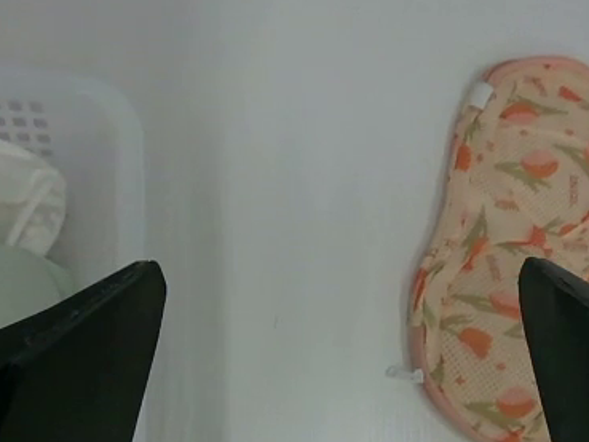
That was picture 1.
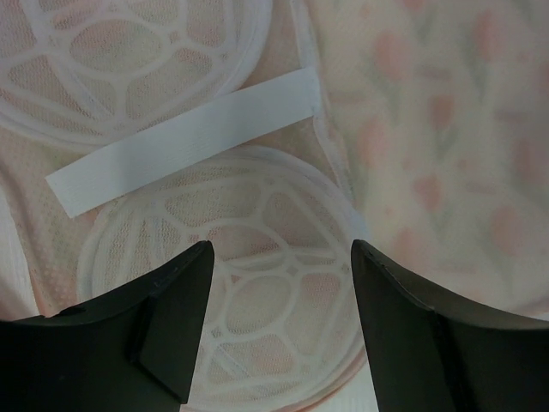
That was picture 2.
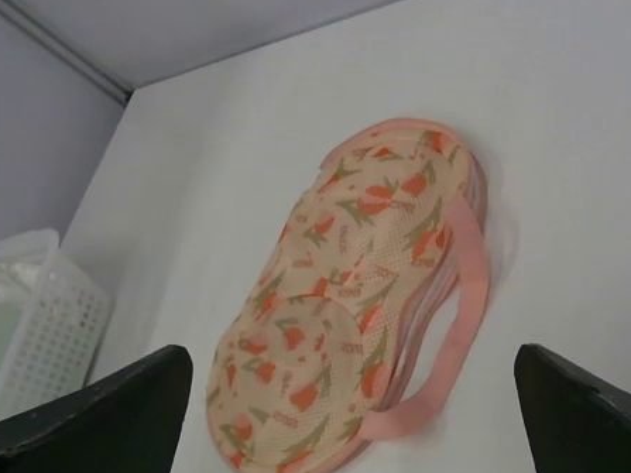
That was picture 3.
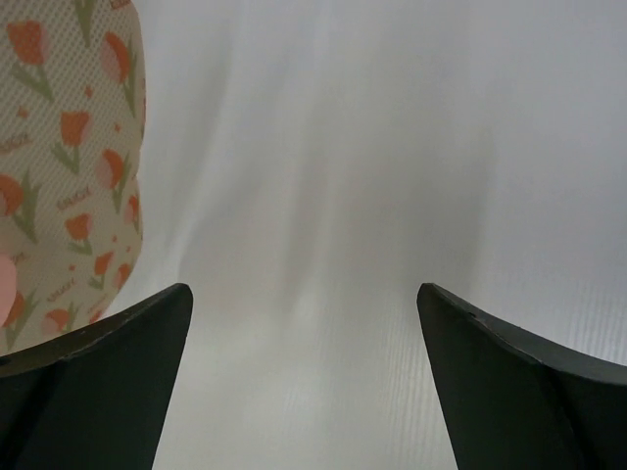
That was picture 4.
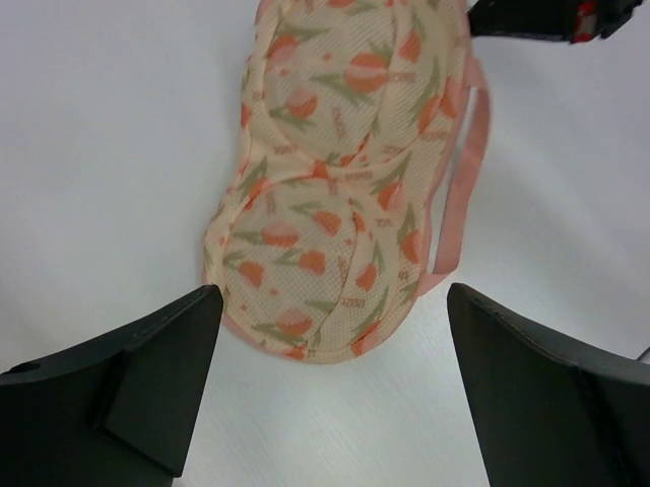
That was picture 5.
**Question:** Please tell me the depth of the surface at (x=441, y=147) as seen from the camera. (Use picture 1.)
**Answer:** Looking through the camera, the surface at (x=441, y=147) is about 47.9 centimetres away.

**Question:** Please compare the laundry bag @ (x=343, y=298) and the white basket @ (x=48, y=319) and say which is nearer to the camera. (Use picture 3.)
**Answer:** Of the two, the laundry bag @ (x=343, y=298) and the white basket @ (x=48, y=319), the one nearest the camera is the laundry bag.

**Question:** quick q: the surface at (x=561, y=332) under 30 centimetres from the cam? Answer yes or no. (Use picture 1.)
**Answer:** Yes.

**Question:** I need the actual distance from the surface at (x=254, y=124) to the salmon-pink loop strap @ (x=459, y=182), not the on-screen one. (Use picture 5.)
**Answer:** The direct distance between the surface at (x=254, y=124) and the salmon-pink loop strap @ (x=459, y=182) works out to 19.4 centimetres.

